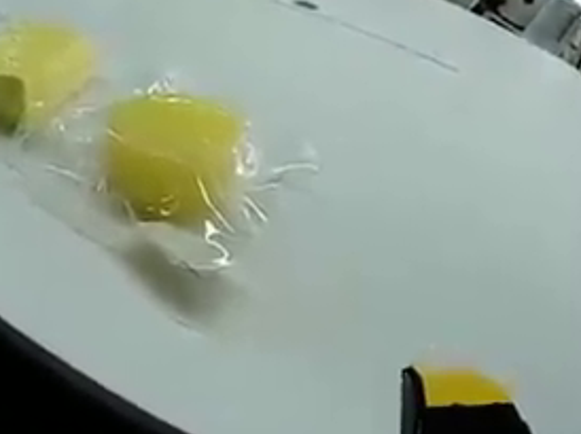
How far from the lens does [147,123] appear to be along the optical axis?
23.0 cm

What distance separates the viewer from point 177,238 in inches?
8.95

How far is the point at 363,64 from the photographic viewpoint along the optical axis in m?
0.481

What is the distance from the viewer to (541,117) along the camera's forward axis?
0.552 m

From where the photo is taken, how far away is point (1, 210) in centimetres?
20.3

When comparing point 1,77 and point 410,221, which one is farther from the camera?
point 410,221

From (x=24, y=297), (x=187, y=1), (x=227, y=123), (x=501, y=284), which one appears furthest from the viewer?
(x=187, y=1)

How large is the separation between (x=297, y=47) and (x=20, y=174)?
335 mm

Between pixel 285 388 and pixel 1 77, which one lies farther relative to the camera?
pixel 1 77

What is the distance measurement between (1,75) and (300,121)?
0.736 feet

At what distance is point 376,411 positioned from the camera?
190 mm

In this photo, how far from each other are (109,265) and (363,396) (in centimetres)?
13.7

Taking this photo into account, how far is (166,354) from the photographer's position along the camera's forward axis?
18.1cm

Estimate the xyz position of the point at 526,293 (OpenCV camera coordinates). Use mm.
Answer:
(168, 54, 278)

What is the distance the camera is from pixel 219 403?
17.3 cm

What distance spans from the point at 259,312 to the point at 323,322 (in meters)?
0.032

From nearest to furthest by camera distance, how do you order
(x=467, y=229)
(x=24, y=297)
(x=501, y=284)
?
(x=24, y=297)
(x=501, y=284)
(x=467, y=229)

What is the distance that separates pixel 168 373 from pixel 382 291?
125 millimetres

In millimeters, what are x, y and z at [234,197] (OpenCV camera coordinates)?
(-33, -11, 264)

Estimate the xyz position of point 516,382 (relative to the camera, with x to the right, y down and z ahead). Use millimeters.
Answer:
(135, 94, 222)

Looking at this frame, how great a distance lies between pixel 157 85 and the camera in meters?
0.336

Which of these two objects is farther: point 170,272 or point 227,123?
point 227,123

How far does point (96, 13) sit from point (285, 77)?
22.5 cm
